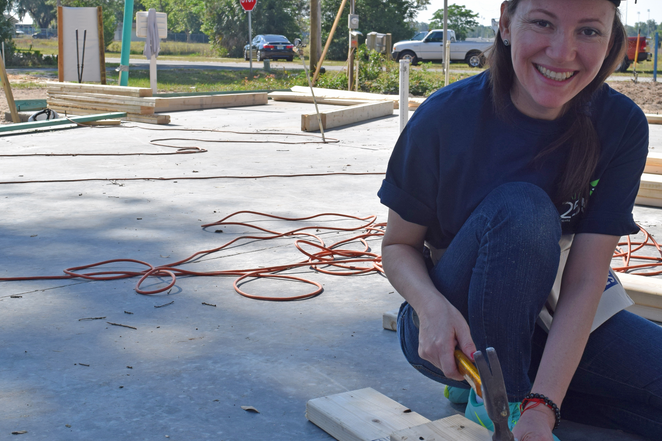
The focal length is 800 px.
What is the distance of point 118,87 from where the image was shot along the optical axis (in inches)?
479

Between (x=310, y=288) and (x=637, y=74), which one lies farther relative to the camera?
(x=637, y=74)

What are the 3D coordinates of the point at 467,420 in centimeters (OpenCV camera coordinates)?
(38, 55, 222)

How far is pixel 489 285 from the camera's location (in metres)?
1.93

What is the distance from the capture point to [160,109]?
12655 millimetres

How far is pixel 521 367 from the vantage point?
2.00 meters

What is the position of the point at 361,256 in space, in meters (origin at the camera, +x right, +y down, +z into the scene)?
(0.17, 0.20, 4.54)

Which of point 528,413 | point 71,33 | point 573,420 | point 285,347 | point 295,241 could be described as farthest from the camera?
point 71,33

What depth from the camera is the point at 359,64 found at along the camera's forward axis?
1777cm

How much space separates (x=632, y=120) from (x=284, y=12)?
1803 inches

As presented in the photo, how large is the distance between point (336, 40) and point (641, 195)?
3520cm

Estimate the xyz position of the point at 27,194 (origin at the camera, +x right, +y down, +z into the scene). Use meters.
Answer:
(-2.30, -0.20, 6.27)

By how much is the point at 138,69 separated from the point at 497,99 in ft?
80.2

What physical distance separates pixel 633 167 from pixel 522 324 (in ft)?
1.86

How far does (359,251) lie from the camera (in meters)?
4.59

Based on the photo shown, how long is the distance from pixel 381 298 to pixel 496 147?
179cm

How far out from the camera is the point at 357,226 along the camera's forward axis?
17.1ft

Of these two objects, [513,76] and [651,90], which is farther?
[651,90]

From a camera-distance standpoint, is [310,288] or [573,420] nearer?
[573,420]

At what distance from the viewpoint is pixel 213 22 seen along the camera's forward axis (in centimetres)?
5036

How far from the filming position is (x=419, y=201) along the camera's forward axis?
216 cm

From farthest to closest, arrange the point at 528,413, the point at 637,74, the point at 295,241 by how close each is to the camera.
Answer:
the point at 637,74
the point at 295,241
the point at 528,413

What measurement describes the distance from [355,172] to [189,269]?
3.38 metres
